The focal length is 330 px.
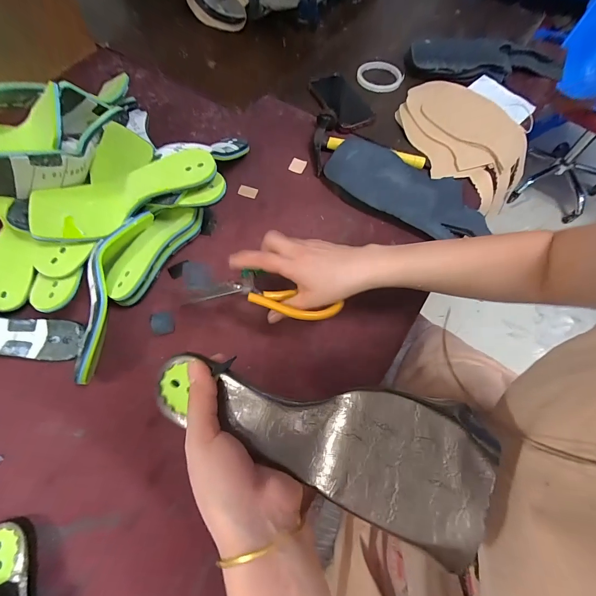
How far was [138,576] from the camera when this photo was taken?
30.9 centimetres

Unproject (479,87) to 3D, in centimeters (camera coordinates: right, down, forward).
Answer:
(36.6, -42.5, 66.0)

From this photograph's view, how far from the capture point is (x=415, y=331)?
0.522 meters

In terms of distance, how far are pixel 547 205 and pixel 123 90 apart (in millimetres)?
1671

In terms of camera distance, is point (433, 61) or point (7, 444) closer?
point (7, 444)

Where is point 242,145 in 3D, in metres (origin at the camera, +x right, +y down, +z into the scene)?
(-0.090, -0.247, 0.532)

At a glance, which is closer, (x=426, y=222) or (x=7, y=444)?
(x=7, y=444)

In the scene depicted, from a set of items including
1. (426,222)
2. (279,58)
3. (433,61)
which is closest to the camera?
(426,222)

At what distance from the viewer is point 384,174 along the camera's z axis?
21.12 inches

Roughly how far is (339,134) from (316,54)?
0.932 feet

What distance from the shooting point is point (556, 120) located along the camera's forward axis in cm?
146.8

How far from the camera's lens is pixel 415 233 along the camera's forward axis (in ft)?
1.672

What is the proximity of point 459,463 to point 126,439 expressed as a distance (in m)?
0.343

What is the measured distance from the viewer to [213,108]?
0.622 meters

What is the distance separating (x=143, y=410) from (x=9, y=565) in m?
0.164

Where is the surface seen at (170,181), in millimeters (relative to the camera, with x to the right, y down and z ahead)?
(-160, -146, 412)

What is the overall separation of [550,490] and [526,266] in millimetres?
228

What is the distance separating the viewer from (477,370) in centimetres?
48.0

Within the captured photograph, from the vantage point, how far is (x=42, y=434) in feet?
1.207

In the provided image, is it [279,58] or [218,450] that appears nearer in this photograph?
[218,450]

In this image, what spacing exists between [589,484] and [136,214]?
0.480 meters

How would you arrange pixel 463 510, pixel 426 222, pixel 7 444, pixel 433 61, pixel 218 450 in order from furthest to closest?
pixel 433 61 > pixel 426 222 > pixel 7 444 > pixel 218 450 > pixel 463 510

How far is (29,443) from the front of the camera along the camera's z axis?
36.4 centimetres
